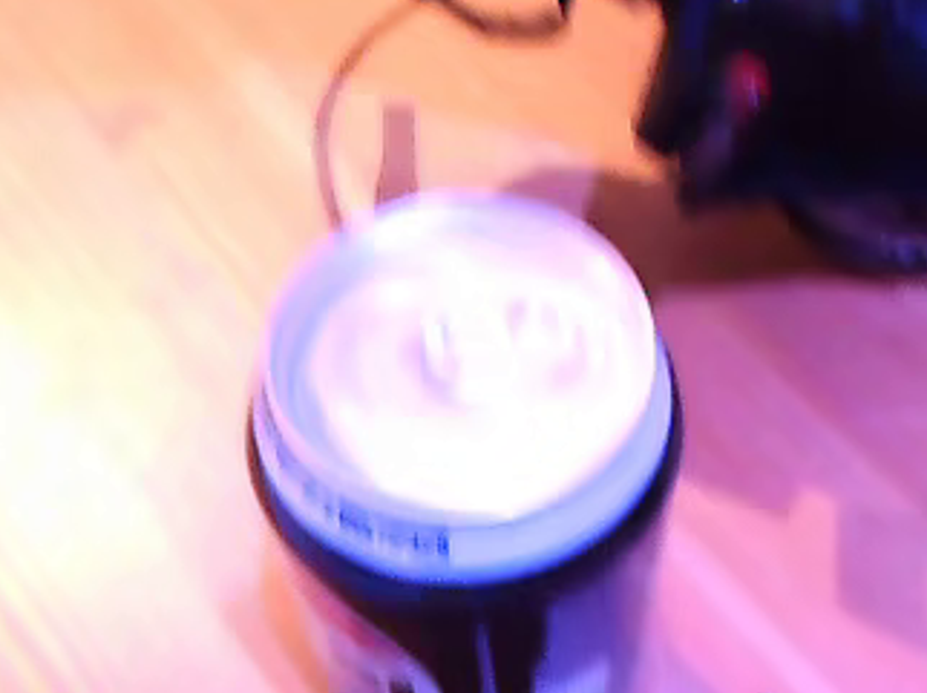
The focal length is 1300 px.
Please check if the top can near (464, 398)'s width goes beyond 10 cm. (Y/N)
N.

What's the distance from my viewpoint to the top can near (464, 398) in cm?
17.7

